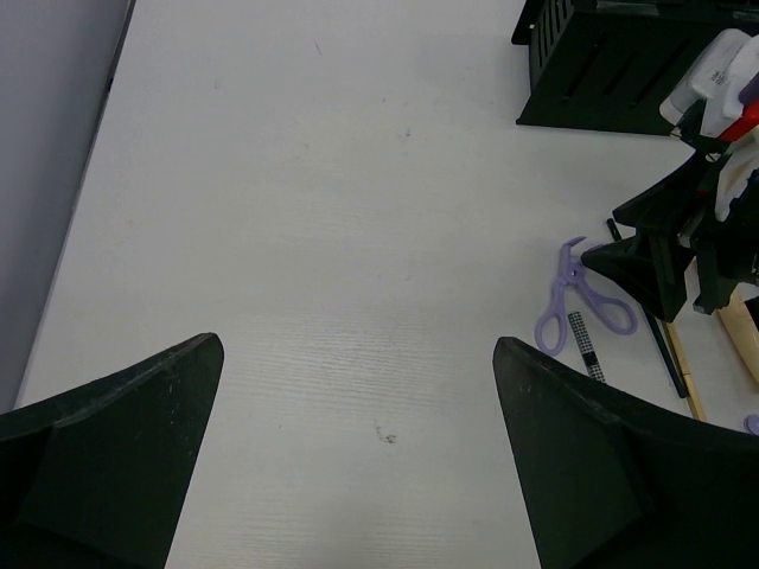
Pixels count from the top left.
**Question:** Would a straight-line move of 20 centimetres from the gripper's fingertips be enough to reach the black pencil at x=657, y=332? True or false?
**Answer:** false

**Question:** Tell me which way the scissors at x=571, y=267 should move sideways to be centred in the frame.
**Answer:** left

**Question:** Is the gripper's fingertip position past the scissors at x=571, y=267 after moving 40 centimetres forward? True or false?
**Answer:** true

